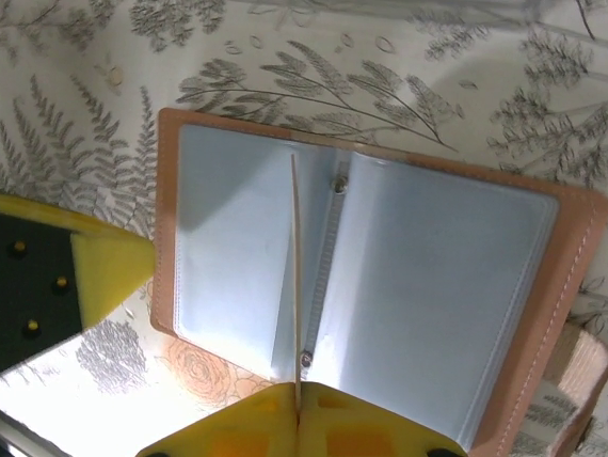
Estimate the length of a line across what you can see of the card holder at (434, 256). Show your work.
True size: about 16.6 cm
Edge pixels: (158, 172), (556, 339)
Apparent size = sqrt((556 - 158)^2 + (339 - 172)^2) = 432 px
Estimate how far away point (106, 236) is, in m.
0.151
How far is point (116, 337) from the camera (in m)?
0.226
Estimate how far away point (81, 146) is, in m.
0.202
